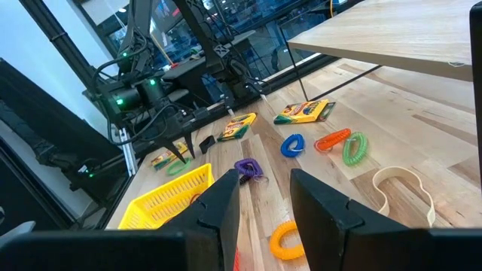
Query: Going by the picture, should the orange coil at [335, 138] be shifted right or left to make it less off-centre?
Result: Left.
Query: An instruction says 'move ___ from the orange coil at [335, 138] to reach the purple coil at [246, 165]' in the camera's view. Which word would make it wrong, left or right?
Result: Right.
